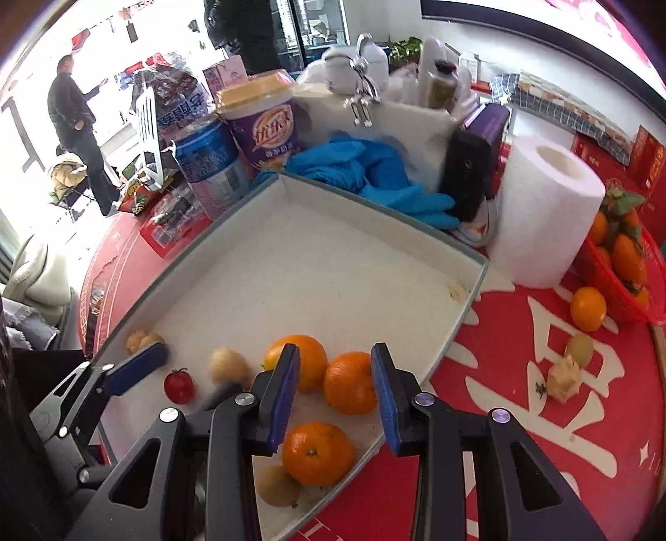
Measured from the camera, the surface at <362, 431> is 134 mm away.
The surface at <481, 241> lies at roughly 184 mm from the camera.
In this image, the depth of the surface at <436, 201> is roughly 195 mm.
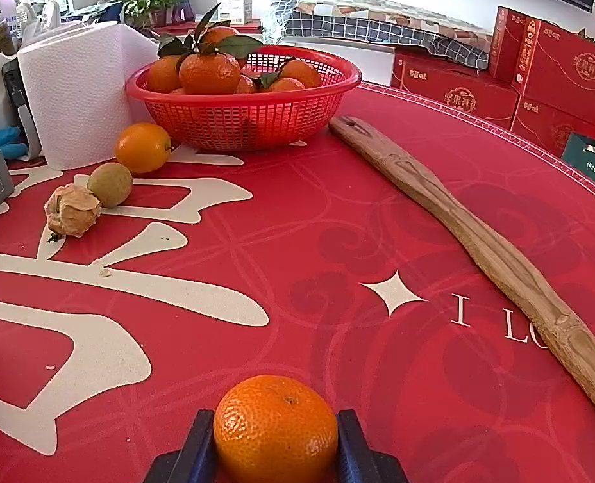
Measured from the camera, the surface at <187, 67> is 241 mm away.
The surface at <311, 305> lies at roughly 164 mm from the camera.
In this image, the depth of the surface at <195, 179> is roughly 240 mm.
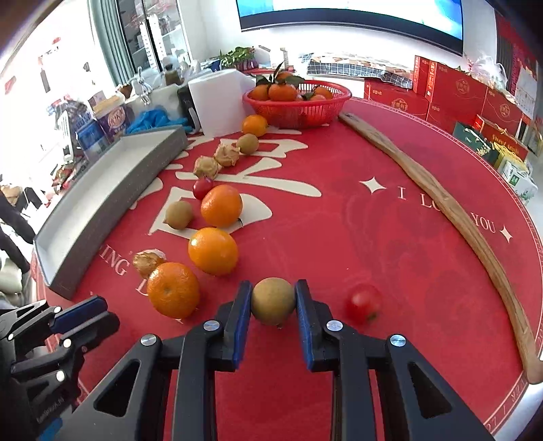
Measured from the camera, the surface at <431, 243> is 144 mm away.
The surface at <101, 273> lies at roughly 164 mm from the camera.
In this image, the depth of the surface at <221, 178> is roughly 225 mm.
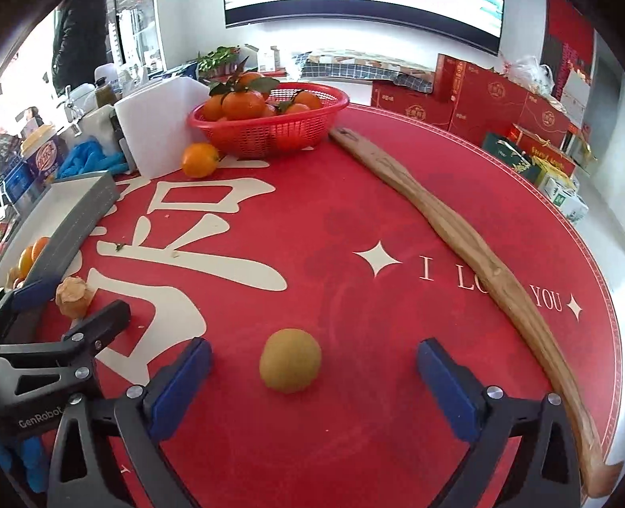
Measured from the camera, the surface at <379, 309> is 125 mm away.
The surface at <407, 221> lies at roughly 169 mm from the camera.
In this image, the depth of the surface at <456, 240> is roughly 147 mm.
